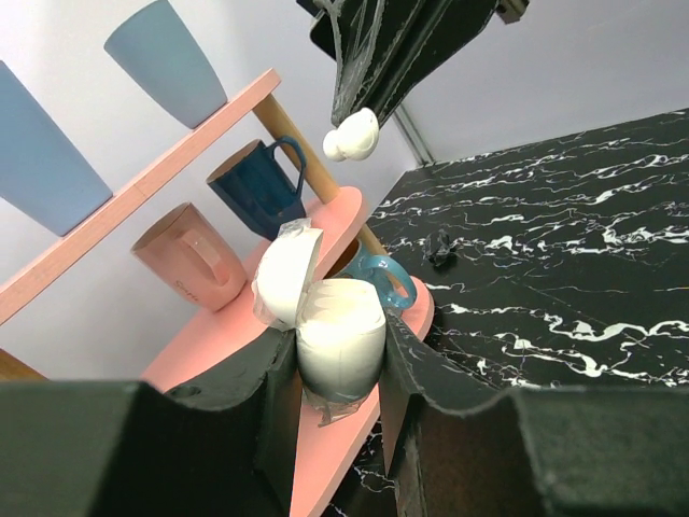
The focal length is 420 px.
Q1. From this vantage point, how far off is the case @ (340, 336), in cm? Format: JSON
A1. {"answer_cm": 10.7}

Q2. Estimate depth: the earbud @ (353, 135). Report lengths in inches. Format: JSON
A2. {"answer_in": 6.1}

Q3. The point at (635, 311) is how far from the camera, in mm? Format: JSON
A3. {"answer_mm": 405}

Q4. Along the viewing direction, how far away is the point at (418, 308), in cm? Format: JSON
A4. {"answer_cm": 54.9}

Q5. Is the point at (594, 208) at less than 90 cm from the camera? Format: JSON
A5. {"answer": true}

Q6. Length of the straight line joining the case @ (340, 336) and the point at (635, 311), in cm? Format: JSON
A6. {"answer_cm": 41.2}

